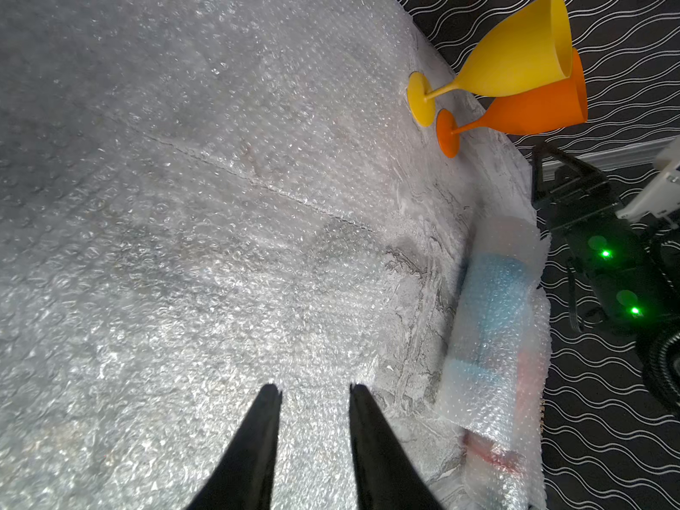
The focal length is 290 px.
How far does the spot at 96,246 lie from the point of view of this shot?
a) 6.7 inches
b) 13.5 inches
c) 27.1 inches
a
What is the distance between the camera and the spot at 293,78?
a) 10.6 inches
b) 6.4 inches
a
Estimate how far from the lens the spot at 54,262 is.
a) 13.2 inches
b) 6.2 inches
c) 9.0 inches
b
